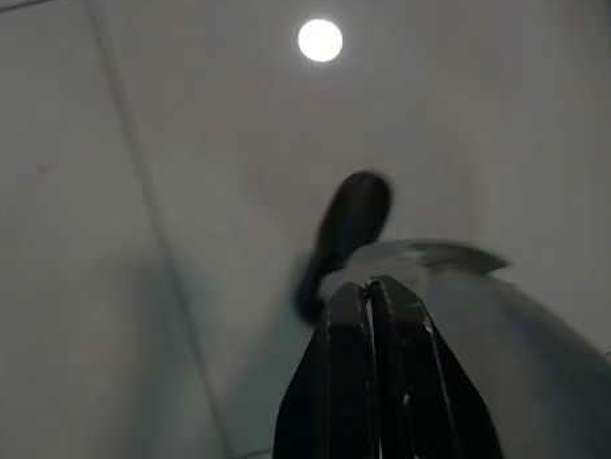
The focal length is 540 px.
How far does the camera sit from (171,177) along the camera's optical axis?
2.099 ft

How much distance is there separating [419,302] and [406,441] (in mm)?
30

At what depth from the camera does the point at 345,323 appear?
8.9cm

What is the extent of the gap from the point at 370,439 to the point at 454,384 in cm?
1.6

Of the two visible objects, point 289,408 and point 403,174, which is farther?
point 403,174

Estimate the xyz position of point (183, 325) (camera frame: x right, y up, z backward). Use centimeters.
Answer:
(-15.0, -11.8, -66.7)

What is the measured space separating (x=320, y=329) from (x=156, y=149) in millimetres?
583

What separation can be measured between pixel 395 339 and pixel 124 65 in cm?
62.1

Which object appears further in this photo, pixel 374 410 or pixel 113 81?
pixel 113 81

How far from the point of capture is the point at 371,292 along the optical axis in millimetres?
101

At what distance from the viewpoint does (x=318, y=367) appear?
0.266 ft

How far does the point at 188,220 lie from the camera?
64.7 centimetres

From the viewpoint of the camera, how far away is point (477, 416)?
0.07 m

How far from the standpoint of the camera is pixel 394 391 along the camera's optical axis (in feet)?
0.24

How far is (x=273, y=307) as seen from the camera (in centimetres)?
66.4

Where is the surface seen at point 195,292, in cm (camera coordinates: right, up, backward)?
(-13.3, -7.6, -65.6)

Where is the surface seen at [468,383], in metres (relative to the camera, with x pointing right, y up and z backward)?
(0.024, -0.023, -0.079)

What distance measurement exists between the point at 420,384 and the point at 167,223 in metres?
0.60

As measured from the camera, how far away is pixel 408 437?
2.66 inches

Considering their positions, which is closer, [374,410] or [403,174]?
[374,410]

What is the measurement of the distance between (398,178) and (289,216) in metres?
0.14
